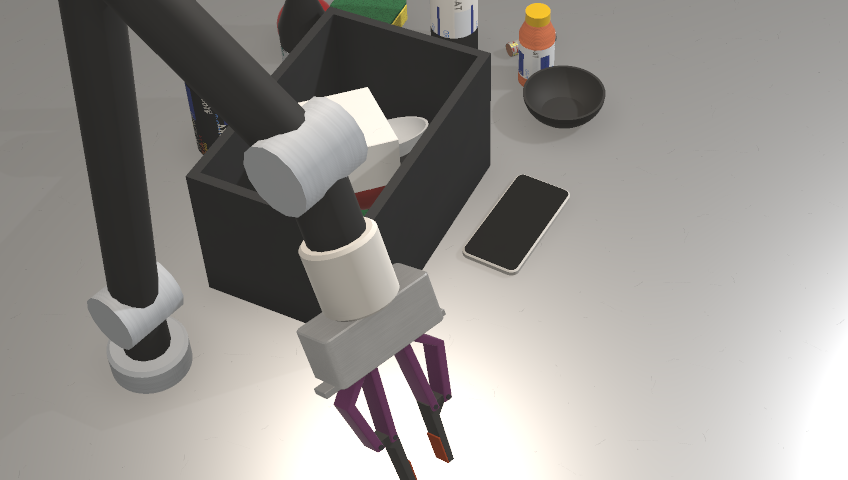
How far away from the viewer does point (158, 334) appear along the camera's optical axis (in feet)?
4.643

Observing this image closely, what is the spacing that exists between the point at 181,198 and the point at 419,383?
22.50 inches

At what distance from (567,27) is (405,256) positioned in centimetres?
49.4

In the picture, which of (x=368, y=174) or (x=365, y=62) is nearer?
(x=368, y=174)

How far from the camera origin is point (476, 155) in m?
1.601

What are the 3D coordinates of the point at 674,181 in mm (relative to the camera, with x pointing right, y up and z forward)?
(289, 67, 1634)

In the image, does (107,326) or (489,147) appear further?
(489,147)

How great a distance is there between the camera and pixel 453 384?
4.741 ft

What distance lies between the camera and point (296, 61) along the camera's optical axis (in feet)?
5.061

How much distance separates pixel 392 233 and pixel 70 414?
37.4 centimetres

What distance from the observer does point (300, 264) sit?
1435mm

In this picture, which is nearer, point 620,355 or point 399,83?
point 620,355

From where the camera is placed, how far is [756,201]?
160.8 cm

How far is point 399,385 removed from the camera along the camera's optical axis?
1446 millimetres

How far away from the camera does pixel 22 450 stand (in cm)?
140.6

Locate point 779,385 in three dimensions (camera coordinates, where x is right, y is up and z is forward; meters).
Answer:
(0.360, -0.147, 1.432)

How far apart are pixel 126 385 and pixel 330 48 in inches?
17.66
